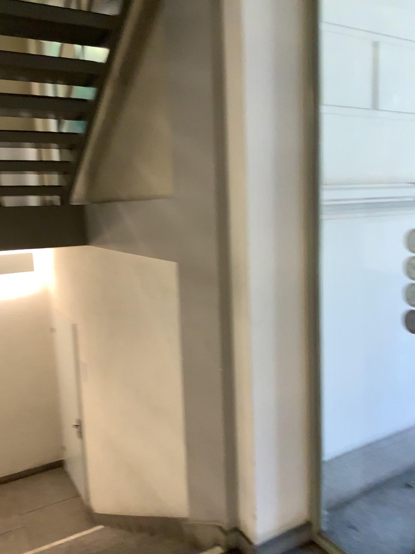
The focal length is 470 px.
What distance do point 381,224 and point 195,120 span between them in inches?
46.9

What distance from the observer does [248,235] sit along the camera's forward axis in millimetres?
2218

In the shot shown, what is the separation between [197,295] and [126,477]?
226cm

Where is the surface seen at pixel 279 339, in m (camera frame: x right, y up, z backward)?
(0.35, -0.30, -2.29)

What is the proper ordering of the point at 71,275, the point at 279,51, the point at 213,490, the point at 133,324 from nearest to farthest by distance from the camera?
the point at 279,51
the point at 213,490
the point at 133,324
the point at 71,275

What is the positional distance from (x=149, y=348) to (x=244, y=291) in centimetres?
118

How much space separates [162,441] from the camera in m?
3.23

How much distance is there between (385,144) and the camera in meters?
2.61

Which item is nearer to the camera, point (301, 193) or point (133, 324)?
point (301, 193)

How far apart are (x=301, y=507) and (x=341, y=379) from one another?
71cm

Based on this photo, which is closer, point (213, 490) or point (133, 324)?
point (213, 490)

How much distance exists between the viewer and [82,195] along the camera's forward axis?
3803 mm

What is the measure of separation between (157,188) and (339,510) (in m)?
2.10

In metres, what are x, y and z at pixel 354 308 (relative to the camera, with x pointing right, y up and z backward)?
(0.85, -0.18, -2.71)

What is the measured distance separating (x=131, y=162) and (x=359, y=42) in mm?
1475

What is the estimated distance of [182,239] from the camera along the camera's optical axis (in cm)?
251

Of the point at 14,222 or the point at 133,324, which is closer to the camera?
the point at 133,324

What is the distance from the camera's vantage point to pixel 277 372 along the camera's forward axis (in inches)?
90.9

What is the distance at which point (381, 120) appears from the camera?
2.60m

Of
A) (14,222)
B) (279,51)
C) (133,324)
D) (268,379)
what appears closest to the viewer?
(279,51)

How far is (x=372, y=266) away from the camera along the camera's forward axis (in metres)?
2.69

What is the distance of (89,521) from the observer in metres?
4.31

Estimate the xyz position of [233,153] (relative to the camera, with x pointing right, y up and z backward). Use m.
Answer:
(0.12, 0.57, -2.18)
